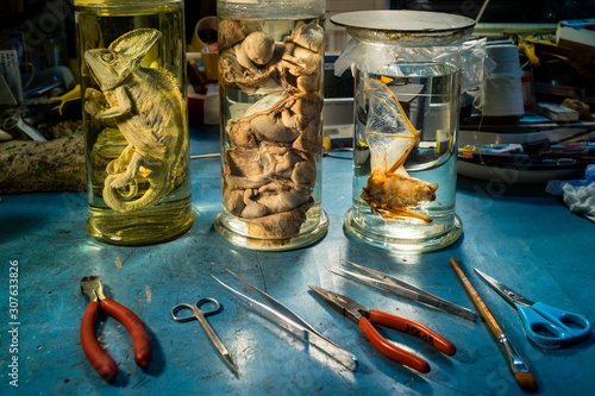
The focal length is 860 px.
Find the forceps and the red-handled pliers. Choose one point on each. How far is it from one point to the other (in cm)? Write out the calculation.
Forceps: at (290, 322), depth ≈ 75.2 cm
Red-handled pliers: at (390, 322), depth ≈ 75.3 cm
Offset in the image plane ≈ 8.8 cm
Depth offset = 75.3 - 75.2 = 0.1 cm
Straight-line distance = sqrt(offset in the image plane^2 + depth offset^2) = sqrt(8.8^2 + 0.1^2) = 8.8 cm
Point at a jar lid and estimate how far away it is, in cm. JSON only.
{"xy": [405, 26], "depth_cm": 82.3}
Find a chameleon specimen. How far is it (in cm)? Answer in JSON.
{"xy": [137, 119], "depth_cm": 86.4}
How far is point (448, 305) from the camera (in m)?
0.778
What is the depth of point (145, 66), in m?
0.880
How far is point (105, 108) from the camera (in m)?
0.872
